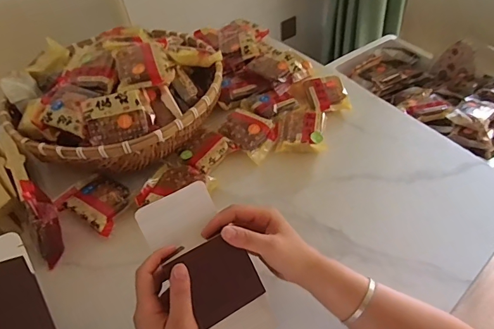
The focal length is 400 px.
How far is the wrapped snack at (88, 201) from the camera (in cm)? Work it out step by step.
Edge pixels: (56, 199), (111, 232)
Actual size ~ 9.9 cm
Apparent size = sqrt((111 - 56)**2 + (232 - 199)**2) = 64 px
Distance = focal length * actual size / apparent size = 400 * 9.9 / 64 = 61.9 cm
